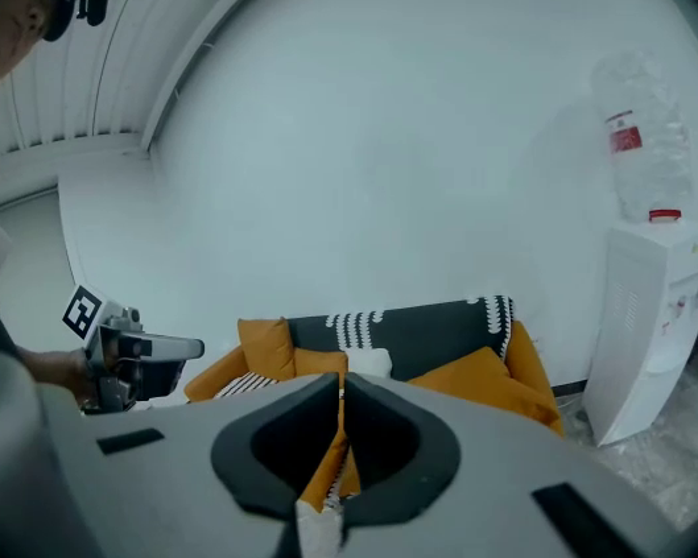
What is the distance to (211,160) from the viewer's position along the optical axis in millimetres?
1058

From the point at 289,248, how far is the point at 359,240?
1.299ft

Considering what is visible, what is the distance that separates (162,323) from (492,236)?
2386 mm

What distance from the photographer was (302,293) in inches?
42.19

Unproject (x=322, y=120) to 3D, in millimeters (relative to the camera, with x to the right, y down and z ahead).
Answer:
(-107, -673, 702)

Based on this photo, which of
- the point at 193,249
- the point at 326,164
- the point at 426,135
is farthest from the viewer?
the point at 193,249

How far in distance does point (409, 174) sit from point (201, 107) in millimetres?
1587

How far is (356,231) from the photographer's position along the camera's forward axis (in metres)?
0.82

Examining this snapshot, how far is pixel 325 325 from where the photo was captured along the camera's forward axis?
102.0 centimetres

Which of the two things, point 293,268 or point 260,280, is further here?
point 260,280

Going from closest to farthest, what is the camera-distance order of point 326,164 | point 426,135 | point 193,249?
point 426,135
point 326,164
point 193,249

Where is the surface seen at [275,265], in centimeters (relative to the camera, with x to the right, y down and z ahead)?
(-42.2, -7.4, 108.9)

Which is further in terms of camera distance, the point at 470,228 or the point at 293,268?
the point at 293,268

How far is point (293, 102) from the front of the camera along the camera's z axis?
71.6cm

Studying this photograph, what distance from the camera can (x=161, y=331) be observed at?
1.35 metres

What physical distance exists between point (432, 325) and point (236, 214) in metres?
1.24

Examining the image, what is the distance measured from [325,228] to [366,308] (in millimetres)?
416

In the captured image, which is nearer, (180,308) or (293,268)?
(293,268)

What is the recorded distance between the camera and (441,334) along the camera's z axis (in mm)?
733

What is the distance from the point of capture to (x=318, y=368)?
942 mm

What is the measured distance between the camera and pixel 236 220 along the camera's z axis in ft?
3.67

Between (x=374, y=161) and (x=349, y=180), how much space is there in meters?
0.13

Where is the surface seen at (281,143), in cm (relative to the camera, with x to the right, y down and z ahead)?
(-32.2, -65.8, 81.6)
